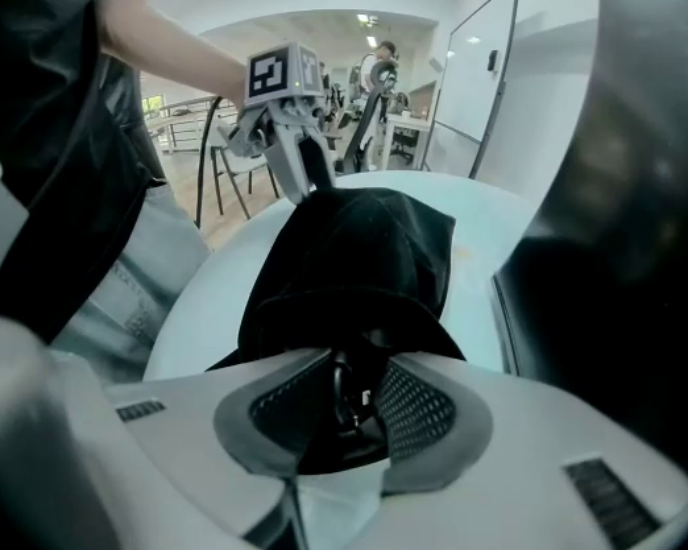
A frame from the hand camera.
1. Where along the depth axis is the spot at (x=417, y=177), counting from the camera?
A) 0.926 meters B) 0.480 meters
B
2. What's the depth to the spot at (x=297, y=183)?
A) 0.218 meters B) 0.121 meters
A
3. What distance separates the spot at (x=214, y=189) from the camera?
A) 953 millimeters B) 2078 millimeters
B
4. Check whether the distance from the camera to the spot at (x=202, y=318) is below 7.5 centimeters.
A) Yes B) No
B
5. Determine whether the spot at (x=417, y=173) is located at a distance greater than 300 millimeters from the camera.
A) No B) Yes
B
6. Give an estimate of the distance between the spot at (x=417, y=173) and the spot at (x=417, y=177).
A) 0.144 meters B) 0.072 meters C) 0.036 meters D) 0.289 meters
C
